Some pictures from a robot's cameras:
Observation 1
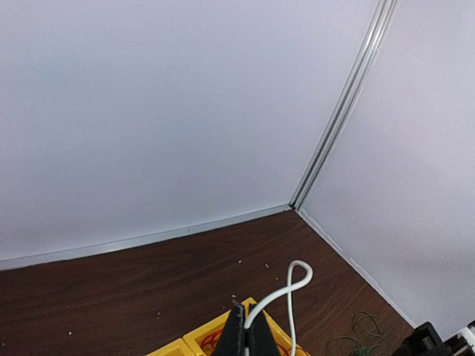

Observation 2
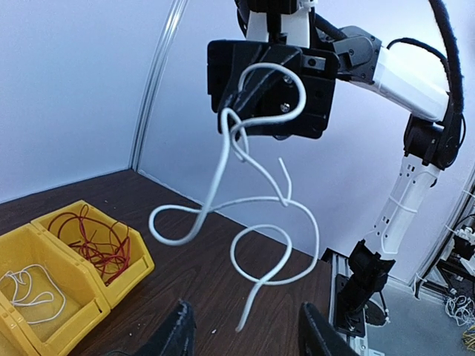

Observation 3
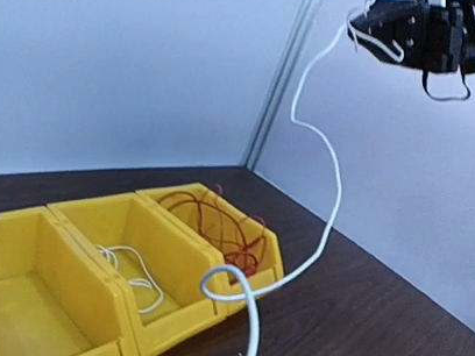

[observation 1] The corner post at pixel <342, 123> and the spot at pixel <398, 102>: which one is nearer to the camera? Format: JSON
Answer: {"estimate": "spot at pixel <398, 102>"}
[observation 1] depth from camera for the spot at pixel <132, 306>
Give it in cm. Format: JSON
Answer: {"estimate_cm": 33.3}
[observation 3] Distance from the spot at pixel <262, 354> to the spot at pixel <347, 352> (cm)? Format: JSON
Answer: {"estimate_cm": 12.5}
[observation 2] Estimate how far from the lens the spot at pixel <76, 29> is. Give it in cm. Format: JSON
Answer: {"estimate_cm": 42.0}
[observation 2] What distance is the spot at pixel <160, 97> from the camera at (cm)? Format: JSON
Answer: {"estimate_cm": 76.5}
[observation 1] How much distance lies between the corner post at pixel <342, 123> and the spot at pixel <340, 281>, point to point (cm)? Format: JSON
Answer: {"estimate_cm": 40.4}
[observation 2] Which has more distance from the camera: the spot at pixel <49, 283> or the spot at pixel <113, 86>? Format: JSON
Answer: {"estimate": "spot at pixel <113, 86>"}
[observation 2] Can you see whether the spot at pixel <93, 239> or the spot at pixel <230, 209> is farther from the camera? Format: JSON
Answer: {"estimate": "spot at pixel <230, 209>"}
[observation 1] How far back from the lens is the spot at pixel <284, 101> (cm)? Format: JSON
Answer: {"estimate_cm": 49.0}
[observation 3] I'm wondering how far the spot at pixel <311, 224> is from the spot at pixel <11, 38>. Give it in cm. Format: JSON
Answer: {"estimate_cm": 63.4}
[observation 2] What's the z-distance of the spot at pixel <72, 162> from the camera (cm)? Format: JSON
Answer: {"estimate_cm": 58.8}
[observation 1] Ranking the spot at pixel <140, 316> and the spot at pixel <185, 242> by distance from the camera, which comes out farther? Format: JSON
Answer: {"estimate": "spot at pixel <185, 242>"}
